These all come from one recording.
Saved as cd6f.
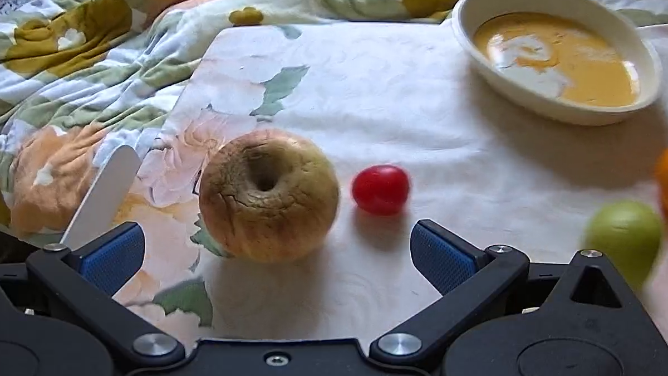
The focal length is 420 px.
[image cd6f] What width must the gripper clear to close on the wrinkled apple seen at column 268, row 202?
6.9 cm
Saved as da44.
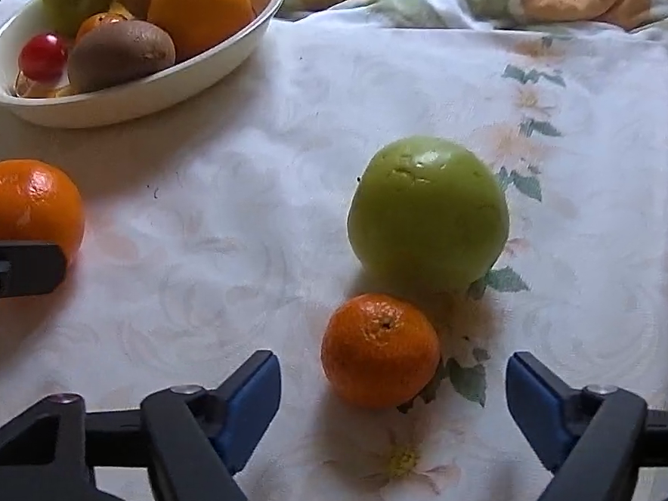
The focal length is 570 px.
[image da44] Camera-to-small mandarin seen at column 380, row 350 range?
16.0 cm
